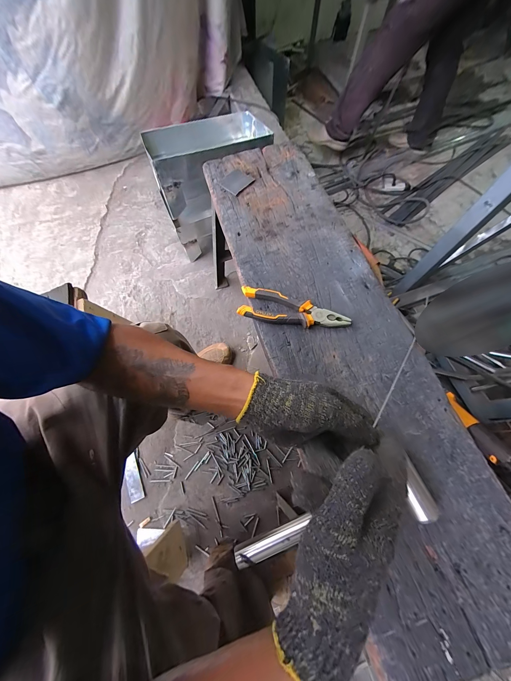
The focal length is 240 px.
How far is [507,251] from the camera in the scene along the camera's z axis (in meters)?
1.07

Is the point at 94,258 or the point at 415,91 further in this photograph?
the point at 415,91

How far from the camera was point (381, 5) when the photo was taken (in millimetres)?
1299

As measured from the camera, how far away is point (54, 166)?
1.08 meters

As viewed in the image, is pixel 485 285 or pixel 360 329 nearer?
pixel 360 329

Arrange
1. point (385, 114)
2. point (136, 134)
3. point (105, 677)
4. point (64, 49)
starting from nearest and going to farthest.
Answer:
point (105, 677)
point (64, 49)
point (136, 134)
point (385, 114)

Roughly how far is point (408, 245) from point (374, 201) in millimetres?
353

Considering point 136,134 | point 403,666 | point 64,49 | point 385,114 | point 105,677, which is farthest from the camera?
point 385,114

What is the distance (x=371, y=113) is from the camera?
1.70m

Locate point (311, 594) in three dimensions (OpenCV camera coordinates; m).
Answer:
(0.040, 0.179, 0.170)

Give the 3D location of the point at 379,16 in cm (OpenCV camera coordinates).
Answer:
(69.7, -181.6, 135.8)

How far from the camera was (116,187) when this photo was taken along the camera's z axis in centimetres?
114.9

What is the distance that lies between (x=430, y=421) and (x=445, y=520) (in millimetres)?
126

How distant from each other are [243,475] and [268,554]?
1.404 feet

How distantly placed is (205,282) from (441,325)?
3.079ft

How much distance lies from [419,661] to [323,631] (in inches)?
10.09

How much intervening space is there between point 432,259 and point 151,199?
1184 mm

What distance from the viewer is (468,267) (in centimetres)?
104.0

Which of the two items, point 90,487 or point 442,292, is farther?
point 442,292

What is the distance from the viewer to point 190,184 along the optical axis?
36.77 inches

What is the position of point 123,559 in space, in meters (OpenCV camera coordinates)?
(-0.168, 0.279, 0.309)

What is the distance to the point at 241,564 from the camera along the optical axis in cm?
30.3

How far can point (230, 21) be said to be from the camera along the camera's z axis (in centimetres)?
105.4
